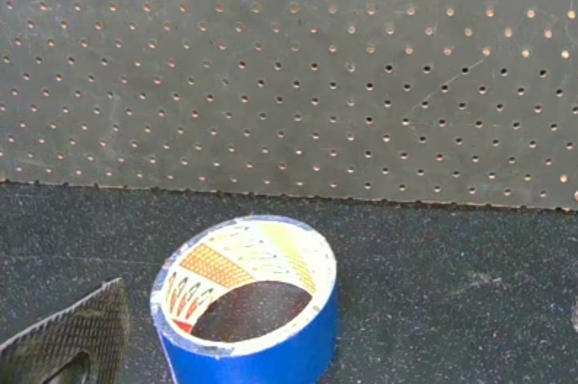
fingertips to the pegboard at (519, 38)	252 mm
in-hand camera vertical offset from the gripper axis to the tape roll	down by 146 mm
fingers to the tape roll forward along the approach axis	136 mm
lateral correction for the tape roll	left by 69 mm
